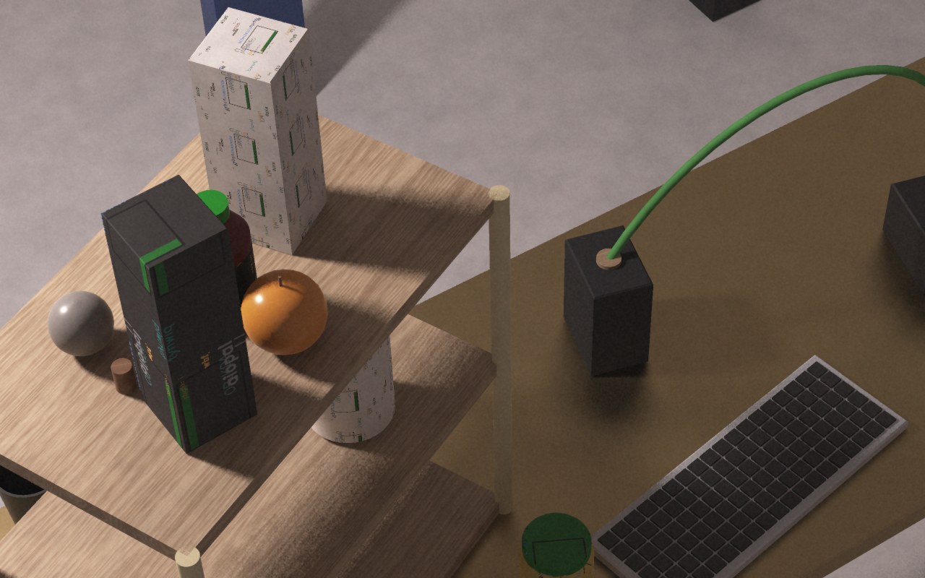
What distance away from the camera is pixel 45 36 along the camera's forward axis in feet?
12.534

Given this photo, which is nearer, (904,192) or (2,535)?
(2,535)

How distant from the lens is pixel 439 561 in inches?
82.25

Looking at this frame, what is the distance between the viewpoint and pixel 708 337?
230.0 centimetres

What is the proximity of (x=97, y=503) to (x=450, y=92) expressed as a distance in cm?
218.0

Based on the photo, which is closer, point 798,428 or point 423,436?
point 423,436

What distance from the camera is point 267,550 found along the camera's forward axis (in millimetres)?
1831

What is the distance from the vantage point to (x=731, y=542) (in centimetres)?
209.7

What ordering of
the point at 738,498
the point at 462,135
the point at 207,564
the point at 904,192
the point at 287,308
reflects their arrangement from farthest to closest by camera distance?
the point at 462,135, the point at 904,192, the point at 738,498, the point at 207,564, the point at 287,308

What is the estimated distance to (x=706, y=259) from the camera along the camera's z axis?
7.804ft

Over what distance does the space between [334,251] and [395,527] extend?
0.453m

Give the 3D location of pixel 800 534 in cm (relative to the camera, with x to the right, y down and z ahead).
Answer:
(34.7, 25.2, 212.2)

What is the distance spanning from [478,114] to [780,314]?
1414 millimetres

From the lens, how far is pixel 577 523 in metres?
2.015

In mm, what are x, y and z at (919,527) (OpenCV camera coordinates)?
(674, 352, 3045)

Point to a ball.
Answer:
[80, 323]

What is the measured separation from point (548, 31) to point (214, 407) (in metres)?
2.289

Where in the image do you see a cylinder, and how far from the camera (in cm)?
(123, 376), 164.6 cm

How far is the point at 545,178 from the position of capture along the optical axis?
3.544 meters
